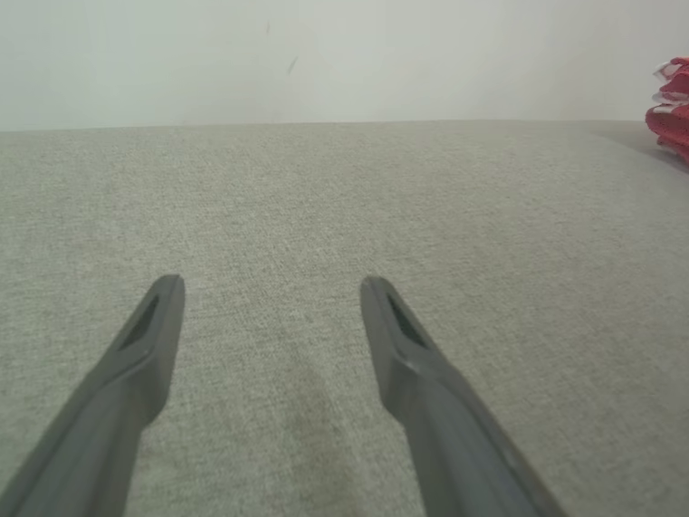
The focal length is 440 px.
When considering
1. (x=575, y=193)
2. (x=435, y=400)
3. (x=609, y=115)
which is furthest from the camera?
(x=609, y=115)

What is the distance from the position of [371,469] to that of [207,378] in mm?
52

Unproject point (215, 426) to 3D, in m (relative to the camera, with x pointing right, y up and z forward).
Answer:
(-0.034, -0.046, 0.113)

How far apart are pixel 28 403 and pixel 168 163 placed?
0.155 m

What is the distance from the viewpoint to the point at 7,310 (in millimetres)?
123

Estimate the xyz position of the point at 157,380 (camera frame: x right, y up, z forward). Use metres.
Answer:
(-0.035, -0.024, 0.078)

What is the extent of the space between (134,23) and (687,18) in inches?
32.03

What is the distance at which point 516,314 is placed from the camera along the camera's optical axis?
18.1 centimetres

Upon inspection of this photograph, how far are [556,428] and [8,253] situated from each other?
19.6 cm

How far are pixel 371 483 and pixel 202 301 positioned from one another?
3.07 inches

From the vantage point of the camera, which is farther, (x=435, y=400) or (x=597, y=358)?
(x=597, y=358)

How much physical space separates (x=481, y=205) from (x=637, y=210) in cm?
11.0

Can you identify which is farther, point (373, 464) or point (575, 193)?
point (575, 193)

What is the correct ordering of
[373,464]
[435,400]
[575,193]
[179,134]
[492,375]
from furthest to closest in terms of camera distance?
[575,193]
[179,134]
[492,375]
[373,464]
[435,400]

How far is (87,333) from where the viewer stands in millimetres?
124

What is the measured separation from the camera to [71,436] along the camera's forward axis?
0.191 ft

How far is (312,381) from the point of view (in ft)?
0.435

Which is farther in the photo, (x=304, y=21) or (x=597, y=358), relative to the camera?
(x=304, y=21)

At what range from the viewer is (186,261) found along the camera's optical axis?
0.161 m

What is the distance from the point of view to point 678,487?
14.0cm

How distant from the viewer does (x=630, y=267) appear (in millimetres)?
232

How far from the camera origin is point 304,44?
484 mm

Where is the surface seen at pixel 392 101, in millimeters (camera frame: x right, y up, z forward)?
(58, 198, 581)
